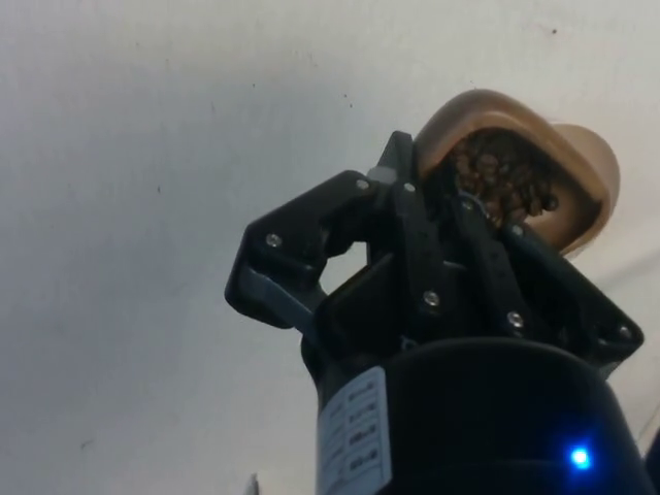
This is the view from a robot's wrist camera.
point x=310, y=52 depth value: 41.8 centimetres.
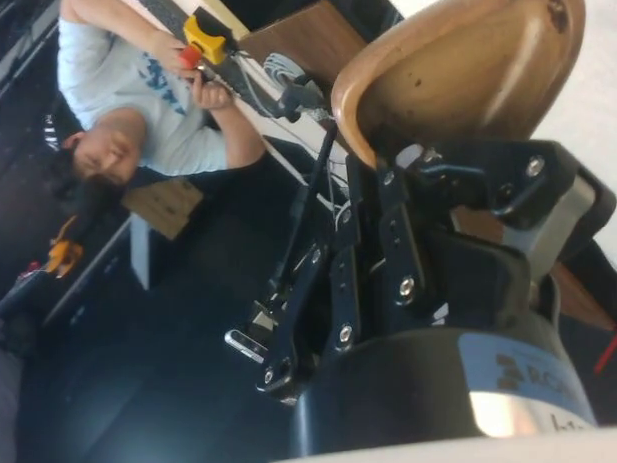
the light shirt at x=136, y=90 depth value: 171.9 centimetres.
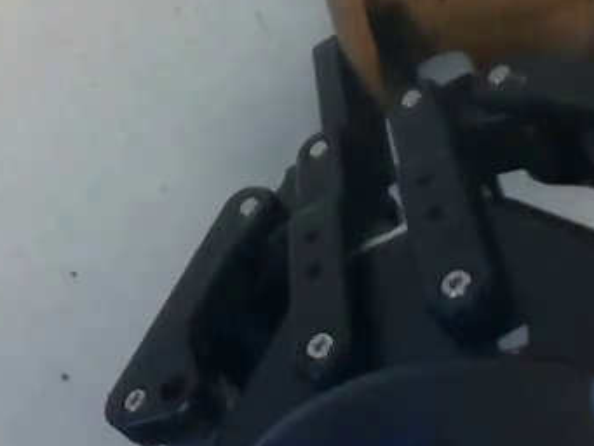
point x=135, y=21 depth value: 30.2 centimetres.
